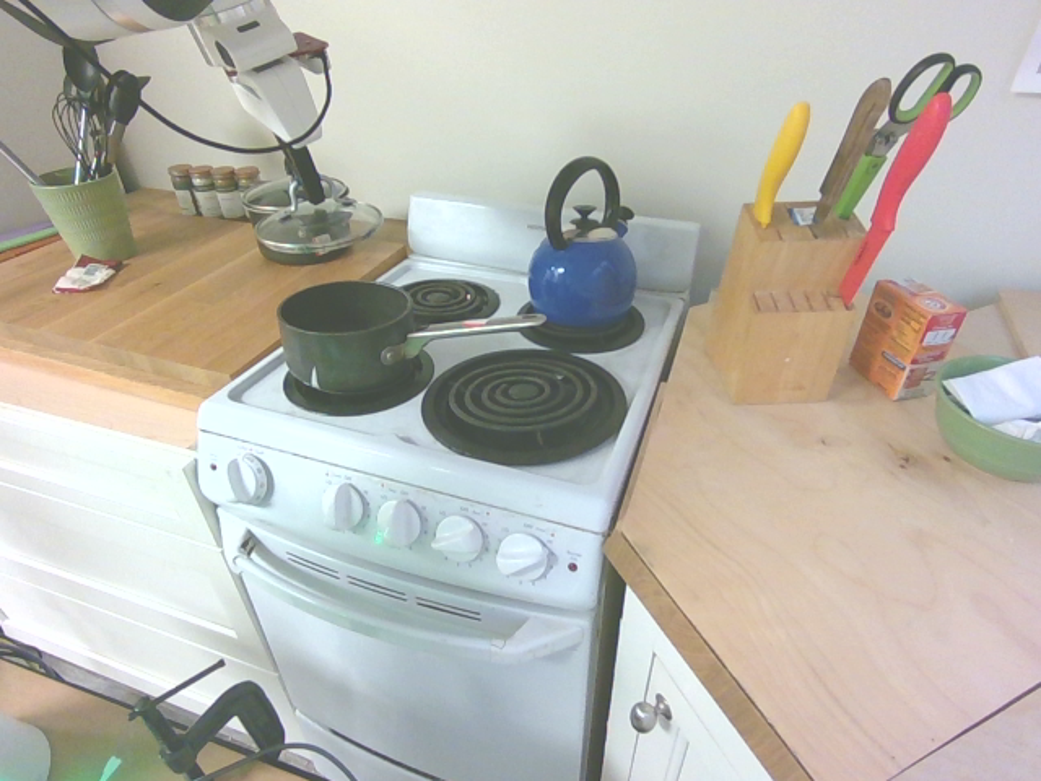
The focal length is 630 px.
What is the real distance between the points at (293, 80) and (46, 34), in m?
0.210
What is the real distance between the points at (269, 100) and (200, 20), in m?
0.098
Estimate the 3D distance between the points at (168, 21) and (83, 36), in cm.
9.1
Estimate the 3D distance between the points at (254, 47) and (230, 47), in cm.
2.1
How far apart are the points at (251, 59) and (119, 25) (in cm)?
10.6
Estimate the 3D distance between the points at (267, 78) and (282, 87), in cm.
1.4
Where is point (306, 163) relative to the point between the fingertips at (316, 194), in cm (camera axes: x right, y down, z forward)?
0.1, -2.4, -3.9
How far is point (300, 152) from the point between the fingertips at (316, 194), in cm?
6.2
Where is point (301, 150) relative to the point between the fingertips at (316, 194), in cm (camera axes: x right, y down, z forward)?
0.0, -3.4, -5.2
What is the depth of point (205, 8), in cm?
60.4
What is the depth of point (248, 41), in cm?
58.6
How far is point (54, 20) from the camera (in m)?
0.545
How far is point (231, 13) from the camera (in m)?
0.602
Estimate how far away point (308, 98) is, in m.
0.625
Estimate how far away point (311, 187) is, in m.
0.759
